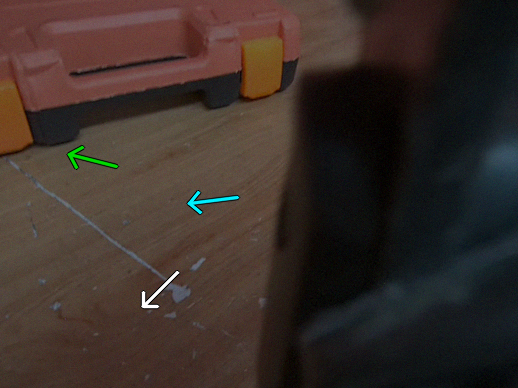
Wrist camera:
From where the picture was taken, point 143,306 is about 0.228 m away.
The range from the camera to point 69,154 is 0.321 m.
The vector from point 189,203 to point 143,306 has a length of 0.080 m.
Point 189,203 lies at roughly 0.291 m from the camera.
